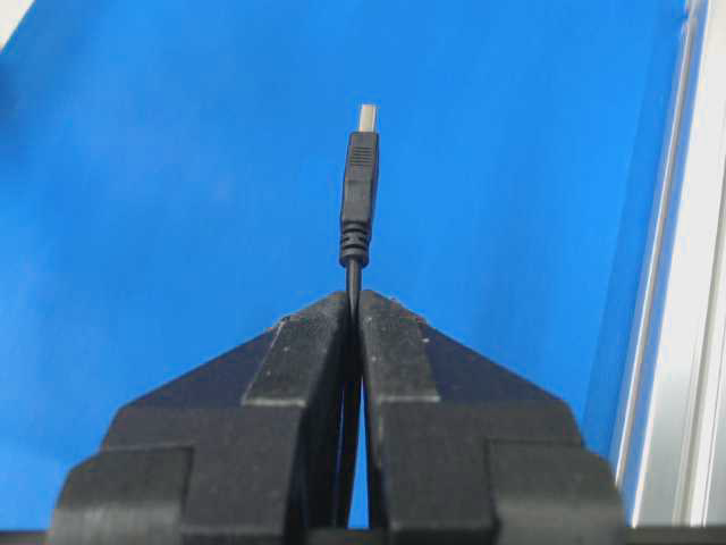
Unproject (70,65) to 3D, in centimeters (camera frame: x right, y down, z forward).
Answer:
(-11.4, -8.6, 29.1)

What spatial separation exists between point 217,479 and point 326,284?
18.4 centimetres

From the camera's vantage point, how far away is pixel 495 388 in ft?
0.28

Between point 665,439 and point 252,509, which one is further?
point 665,439

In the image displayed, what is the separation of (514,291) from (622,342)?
38 millimetres

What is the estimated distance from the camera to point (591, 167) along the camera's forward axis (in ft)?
0.87

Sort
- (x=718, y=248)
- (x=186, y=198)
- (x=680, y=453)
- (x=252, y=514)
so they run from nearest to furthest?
(x=252, y=514)
(x=680, y=453)
(x=718, y=248)
(x=186, y=198)

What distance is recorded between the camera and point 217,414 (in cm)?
7.7

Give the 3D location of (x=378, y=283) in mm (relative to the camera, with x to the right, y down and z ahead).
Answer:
(7, 0, 251)

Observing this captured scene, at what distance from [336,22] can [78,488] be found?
26.1 centimetres

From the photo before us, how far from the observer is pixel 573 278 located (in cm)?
24.9

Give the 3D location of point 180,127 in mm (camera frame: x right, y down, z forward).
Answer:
(-67, -58, 278)

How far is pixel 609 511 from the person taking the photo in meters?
0.06

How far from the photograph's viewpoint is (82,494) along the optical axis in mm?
65

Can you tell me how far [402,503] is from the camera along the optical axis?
6.5cm

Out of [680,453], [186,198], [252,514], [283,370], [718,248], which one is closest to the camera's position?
[252,514]

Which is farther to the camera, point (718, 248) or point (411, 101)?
point (411, 101)

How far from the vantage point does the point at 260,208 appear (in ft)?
0.86

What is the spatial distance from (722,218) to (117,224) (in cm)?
20.1

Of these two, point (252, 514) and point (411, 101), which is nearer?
point (252, 514)

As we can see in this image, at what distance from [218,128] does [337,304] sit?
0.16 metres

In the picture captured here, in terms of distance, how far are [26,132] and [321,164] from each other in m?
0.11

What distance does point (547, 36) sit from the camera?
0.946 feet
